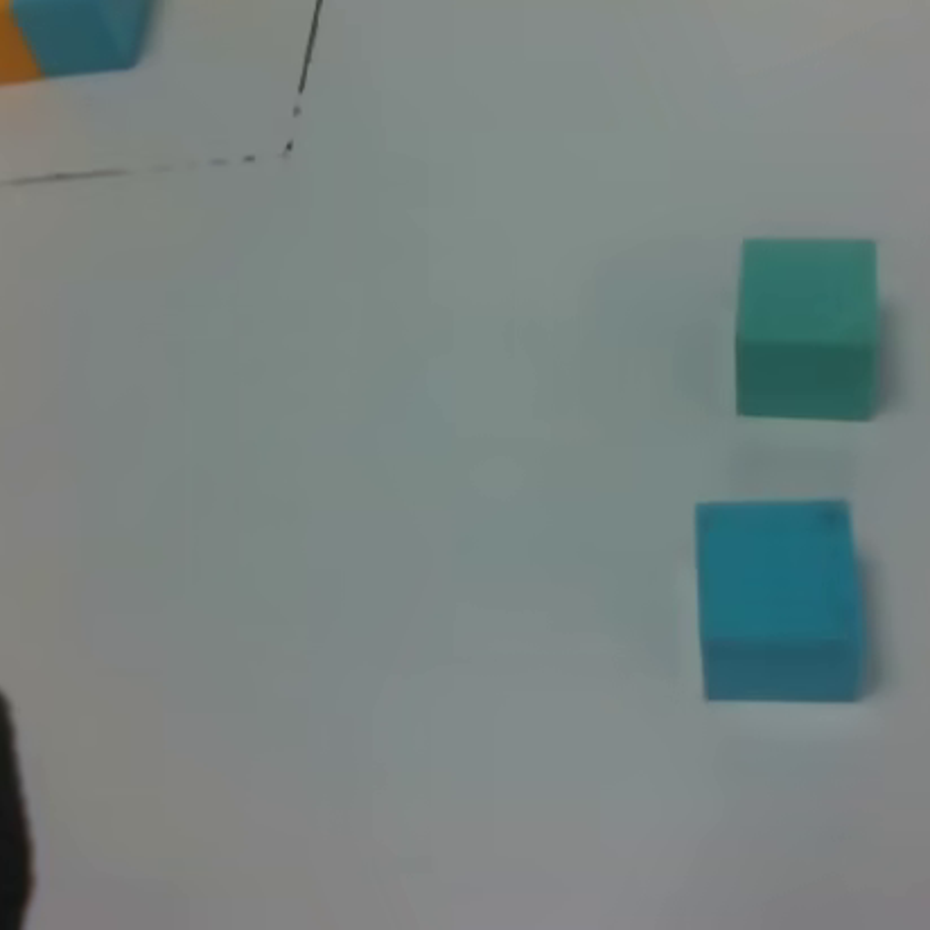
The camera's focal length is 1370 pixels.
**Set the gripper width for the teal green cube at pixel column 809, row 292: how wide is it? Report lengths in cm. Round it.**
Roughly 4 centimetres

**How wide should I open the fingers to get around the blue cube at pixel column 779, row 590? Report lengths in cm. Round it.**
Roughly 4 centimetres

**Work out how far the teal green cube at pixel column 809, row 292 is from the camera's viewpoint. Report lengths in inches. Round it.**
Roughly 16 inches

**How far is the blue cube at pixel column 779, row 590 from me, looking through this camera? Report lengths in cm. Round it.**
Roughly 35 centimetres

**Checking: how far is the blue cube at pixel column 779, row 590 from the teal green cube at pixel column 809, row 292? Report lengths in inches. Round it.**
Roughly 4 inches

